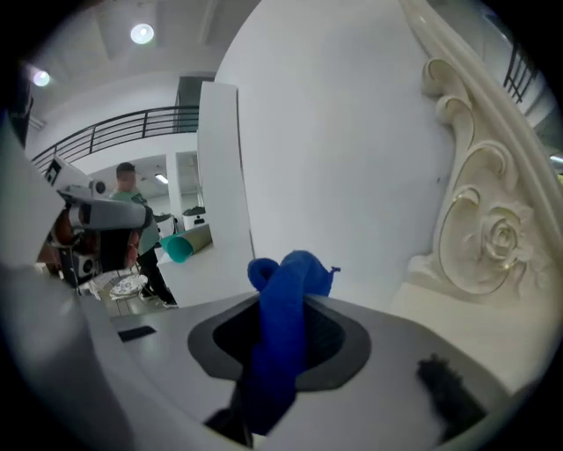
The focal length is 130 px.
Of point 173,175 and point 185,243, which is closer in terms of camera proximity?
point 185,243

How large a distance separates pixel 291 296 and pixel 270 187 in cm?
50.6

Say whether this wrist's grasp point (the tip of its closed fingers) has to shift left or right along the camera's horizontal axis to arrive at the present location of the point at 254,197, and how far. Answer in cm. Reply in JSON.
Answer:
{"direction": "left", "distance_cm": 15.5}

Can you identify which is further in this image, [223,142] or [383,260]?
[223,142]

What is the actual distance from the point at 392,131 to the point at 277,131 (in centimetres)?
37.9

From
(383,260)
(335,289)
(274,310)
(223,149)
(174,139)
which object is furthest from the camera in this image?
(174,139)

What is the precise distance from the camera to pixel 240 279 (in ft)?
2.885

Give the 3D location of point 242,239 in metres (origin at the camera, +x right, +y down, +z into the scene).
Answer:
(-0.279, 0.083, 0.858)

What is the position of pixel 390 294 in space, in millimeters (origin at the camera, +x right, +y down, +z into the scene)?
(216, 138, 210)

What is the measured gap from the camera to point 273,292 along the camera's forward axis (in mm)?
81

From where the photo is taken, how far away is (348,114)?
20.9 centimetres

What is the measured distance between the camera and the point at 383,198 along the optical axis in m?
0.203

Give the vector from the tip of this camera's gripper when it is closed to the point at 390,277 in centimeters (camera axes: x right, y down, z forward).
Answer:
(21.4, 4.5, 10.3)

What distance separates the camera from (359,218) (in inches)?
9.94

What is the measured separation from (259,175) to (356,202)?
49.1cm

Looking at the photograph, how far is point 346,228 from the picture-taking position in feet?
0.930

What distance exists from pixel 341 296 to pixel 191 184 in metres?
4.541

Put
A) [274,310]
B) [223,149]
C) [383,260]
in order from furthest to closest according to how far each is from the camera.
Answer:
[223,149] > [383,260] > [274,310]

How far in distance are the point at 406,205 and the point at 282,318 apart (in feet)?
0.799

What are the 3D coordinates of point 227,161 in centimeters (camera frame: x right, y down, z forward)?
(-35.3, -40.6, 74.0)

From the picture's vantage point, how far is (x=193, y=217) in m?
1.812

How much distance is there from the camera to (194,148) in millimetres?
2272

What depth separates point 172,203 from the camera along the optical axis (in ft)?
7.204

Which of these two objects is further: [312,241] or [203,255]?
[203,255]

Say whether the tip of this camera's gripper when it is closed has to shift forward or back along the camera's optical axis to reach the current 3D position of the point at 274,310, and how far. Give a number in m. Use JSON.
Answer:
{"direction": "back", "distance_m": 0.030}

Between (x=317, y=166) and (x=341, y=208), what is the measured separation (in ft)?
0.408

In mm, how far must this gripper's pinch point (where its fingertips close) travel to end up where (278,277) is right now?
24
